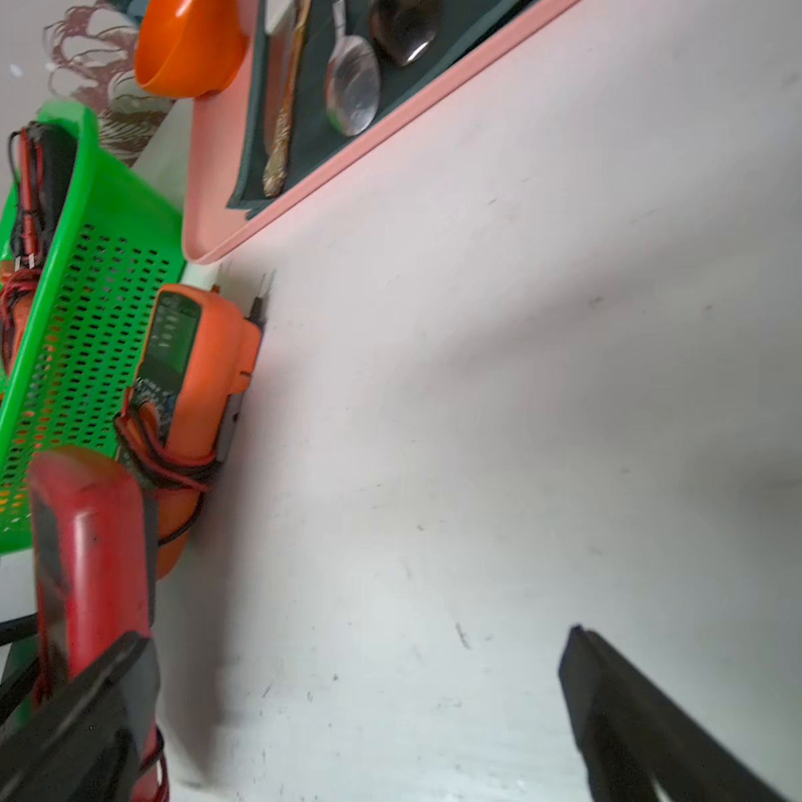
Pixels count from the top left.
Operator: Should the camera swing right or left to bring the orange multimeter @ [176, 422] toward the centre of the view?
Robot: left
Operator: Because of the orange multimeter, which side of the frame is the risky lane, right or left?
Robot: left
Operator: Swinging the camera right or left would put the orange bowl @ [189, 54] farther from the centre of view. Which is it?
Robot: right
